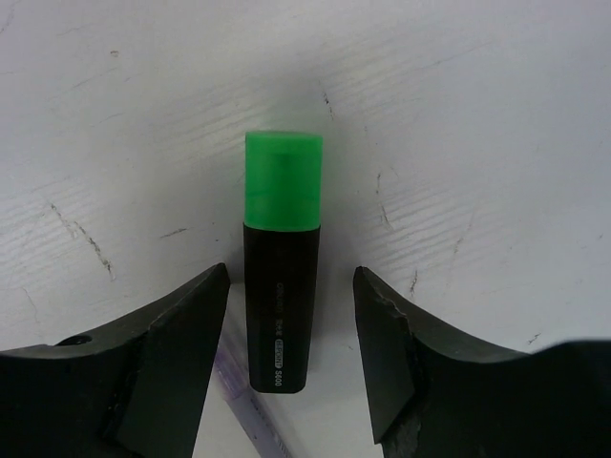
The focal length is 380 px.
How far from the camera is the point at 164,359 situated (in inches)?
3.30

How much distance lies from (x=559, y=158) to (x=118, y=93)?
16.4 centimetres

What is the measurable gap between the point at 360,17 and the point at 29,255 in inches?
6.09

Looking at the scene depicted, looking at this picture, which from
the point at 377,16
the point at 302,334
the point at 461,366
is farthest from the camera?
the point at 302,334

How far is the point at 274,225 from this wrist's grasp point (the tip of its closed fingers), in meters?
0.029

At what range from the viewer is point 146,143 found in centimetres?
13.6

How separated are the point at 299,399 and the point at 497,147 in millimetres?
135

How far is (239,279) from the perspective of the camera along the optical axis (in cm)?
15.3

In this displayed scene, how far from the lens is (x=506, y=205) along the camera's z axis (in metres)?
0.145

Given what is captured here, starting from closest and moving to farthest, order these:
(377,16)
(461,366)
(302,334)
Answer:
(461,366)
(377,16)
(302,334)

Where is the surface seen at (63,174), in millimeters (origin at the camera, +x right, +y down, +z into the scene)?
(-91, -23, 139)

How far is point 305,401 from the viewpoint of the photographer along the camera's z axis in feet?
0.560

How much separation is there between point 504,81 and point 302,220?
3.44 inches

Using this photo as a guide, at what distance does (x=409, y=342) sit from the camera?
3.06 inches

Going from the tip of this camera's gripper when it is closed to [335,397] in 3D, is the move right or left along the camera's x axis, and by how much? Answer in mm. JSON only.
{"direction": "right", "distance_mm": 20}

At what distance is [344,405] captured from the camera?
172mm

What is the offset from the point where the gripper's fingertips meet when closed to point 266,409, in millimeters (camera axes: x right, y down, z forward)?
(-12, 64, 21)

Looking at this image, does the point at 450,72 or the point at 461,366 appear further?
the point at 450,72

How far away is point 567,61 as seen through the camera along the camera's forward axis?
5.11 inches

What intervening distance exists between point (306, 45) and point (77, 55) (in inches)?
3.11

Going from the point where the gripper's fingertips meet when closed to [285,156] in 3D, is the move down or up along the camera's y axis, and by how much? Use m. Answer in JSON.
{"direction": "up", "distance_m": 0.042}

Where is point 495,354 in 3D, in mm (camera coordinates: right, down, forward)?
(33, 21, 64)

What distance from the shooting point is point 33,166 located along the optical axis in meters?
0.138

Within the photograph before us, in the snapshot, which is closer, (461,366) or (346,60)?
(461,366)

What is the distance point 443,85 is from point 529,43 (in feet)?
0.104

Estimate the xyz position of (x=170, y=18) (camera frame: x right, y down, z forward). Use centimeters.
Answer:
(-4.5, -7.3, 12.4)

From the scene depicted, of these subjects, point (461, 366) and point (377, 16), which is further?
point (377, 16)
